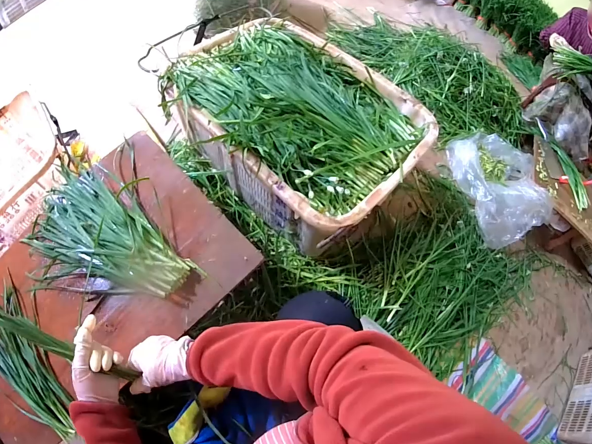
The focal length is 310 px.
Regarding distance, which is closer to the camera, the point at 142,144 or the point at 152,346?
the point at 152,346

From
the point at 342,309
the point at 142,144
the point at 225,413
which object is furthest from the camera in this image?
the point at 142,144

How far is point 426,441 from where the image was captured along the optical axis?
154 millimetres

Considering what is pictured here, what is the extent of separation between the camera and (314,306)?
1.404ft

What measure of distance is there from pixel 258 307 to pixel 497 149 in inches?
44.29

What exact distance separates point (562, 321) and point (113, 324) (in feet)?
5.232

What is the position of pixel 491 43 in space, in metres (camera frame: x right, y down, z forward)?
(1.522, -1.346, 1.752)

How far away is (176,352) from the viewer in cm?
36.3

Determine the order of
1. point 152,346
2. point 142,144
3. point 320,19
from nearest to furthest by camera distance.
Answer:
point 152,346, point 142,144, point 320,19

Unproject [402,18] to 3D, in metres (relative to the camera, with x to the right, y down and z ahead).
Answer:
(0.718, -1.333, 1.648)

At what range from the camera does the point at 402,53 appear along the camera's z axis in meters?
1.294

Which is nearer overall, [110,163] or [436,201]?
[110,163]

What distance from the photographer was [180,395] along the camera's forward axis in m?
0.561

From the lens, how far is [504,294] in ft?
3.054

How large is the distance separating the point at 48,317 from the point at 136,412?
34.7 cm

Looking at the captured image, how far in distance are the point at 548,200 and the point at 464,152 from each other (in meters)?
0.372

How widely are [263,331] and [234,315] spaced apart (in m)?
0.446

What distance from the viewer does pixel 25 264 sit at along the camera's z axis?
49.0 centimetres

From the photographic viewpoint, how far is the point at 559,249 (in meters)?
1.017

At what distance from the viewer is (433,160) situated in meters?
1.170

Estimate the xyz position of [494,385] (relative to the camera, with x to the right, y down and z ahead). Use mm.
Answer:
(655, 541, 767)

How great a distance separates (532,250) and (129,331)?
140.1 cm
